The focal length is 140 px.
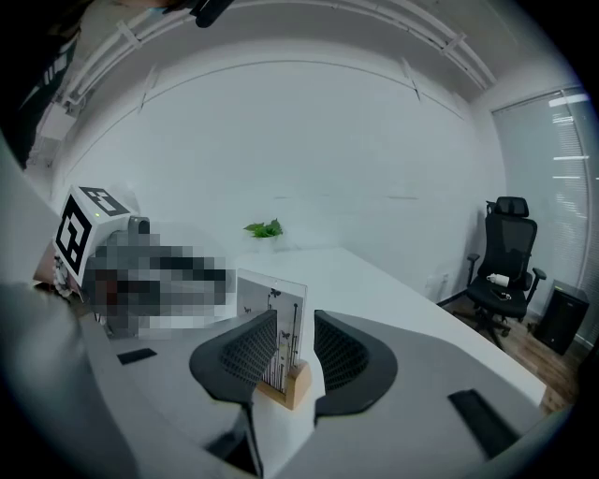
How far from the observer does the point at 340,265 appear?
22.26 inches

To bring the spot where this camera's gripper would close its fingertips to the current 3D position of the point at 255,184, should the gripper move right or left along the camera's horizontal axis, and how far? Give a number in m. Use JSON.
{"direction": "left", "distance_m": 0.232}

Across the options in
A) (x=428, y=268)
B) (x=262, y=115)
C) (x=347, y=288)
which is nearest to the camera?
(x=347, y=288)

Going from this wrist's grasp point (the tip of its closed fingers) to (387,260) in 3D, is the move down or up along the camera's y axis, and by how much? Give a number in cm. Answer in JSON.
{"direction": "down", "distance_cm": 7.7}

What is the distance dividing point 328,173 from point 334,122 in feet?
1.089

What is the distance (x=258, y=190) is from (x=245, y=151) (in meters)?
0.243

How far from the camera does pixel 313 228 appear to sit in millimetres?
782

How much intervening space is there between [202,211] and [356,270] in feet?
2.821

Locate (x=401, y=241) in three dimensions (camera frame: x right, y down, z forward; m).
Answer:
(0.678, 0.007, 0.821)

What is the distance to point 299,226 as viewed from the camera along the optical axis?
0.776 meters

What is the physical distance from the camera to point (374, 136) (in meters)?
0.693

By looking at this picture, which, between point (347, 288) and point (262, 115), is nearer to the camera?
point (347, 288)

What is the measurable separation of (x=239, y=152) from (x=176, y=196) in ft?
1.593

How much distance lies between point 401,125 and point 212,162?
4.082ft

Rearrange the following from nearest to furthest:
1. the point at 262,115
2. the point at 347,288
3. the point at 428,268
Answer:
the point at 347,288, the point at 262,115, the point at 428,268

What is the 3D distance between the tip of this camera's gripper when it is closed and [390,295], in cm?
35.3

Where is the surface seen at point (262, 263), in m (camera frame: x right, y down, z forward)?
(-0.163, 0.101, 0.619)

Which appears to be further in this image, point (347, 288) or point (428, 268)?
point (428, 268)

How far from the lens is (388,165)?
72.9 cm

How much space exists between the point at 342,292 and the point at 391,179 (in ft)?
2.586

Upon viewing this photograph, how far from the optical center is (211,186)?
27.87 inches

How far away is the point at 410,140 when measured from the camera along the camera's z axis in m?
0.697

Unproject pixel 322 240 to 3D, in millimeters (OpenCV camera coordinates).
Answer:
(134, 1, 798)

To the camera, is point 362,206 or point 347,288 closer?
point 347,288

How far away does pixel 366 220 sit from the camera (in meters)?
0.787

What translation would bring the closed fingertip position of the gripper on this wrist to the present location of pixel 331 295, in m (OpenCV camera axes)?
(0.097, 0.096, 0.262)

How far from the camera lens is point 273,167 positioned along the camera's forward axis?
710 millimetres
